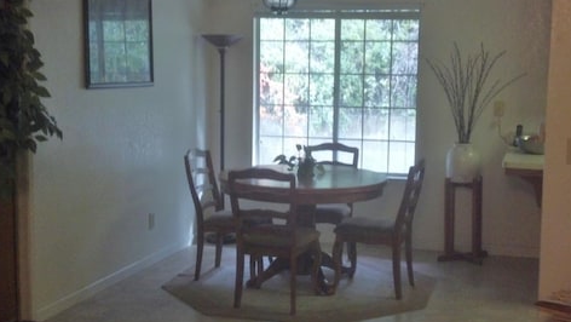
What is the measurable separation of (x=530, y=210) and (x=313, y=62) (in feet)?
6.78

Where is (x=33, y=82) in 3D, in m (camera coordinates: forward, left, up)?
(2.88, 0.99, 0.31)

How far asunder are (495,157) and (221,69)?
2.29 metres

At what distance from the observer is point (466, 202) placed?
5.67 metres

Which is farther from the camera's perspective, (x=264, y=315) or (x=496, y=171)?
(x=496, y=171)

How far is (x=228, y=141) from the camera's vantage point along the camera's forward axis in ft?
20.3

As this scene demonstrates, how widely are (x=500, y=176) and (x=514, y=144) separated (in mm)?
327

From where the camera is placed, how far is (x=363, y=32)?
18.9 feet

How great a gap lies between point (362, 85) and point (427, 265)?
153 cm

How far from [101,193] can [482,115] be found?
2880mm

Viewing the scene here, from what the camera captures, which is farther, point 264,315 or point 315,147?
point 315,147

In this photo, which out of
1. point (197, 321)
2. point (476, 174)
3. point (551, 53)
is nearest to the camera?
point (551, 53)

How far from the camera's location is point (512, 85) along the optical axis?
544cm

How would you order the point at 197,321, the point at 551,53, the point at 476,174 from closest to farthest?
1. the point at 551,53
2. the point at 197,321
3. the point at 476,174

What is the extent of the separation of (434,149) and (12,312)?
3.28 meters

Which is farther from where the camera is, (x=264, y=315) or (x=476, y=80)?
(x=476, y=80)

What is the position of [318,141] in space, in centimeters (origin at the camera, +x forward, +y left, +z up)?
(601, -28, 17)

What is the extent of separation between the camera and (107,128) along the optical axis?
4.67m

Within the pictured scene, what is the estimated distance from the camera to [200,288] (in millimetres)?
4723

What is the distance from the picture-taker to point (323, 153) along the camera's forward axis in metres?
5.95

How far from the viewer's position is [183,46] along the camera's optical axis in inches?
225

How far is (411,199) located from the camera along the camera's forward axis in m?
4.61

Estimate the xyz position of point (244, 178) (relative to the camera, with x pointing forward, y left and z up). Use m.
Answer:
(4.32, 0.24, -0.10)
